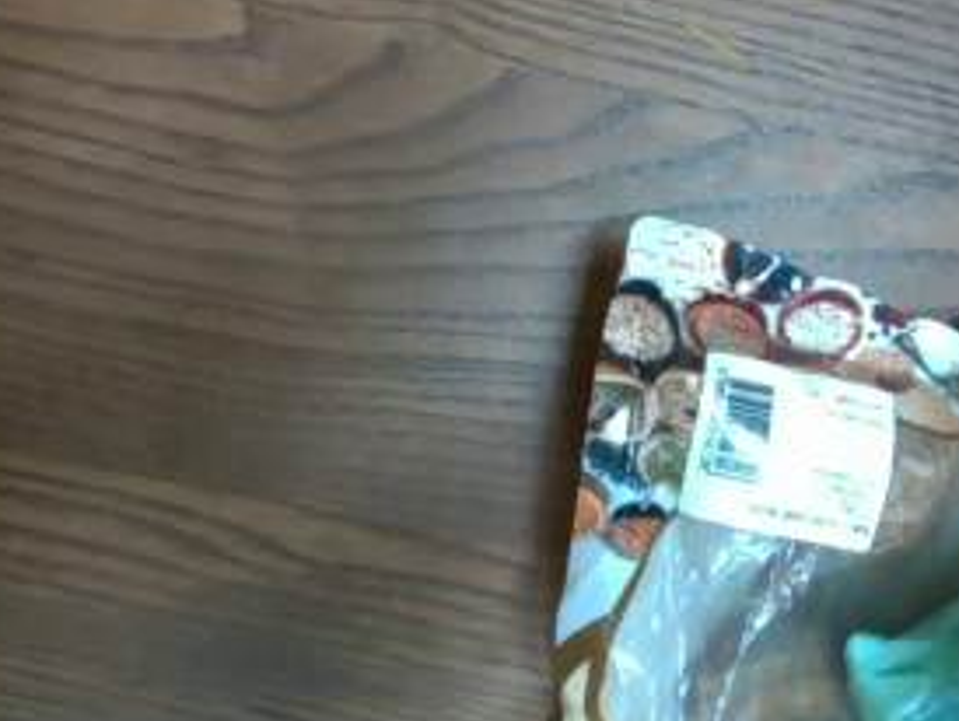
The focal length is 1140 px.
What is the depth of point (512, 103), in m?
0.289
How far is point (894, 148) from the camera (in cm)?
29.5
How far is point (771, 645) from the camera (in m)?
0.284
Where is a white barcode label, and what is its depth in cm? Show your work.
Location: (785, 474)
Opposite edges: (693, 433), (892, 473)
Size in pixels = √((892 − 693)² + (473 − 433)²) = 203 px
True size ≈ 5.1 cm
Depth = focal length × true size / size in pixels = 1140 × 5.1 / 203 = 28.6 cm
